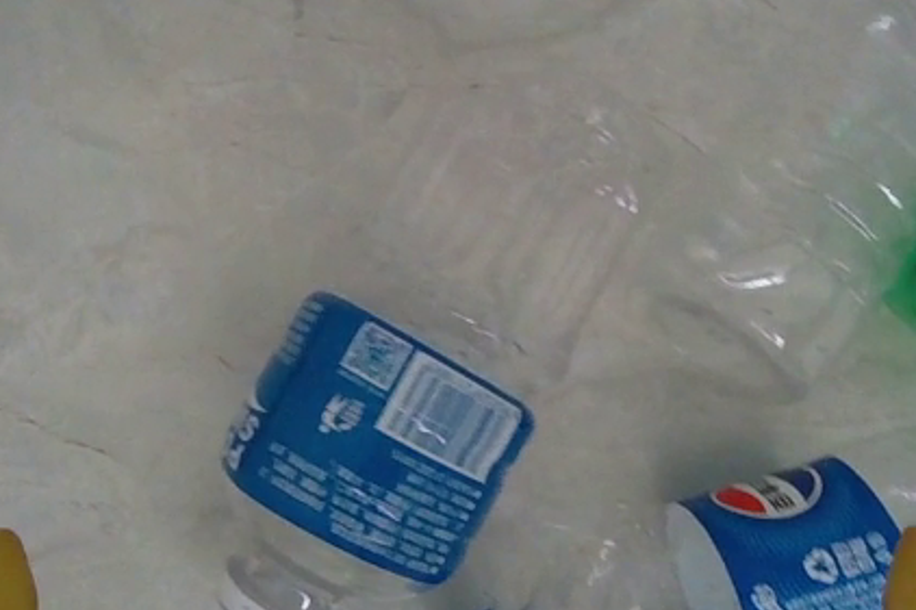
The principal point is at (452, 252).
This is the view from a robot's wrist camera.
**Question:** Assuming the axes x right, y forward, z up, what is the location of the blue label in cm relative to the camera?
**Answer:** (-1.5, 17.6, -4.2)

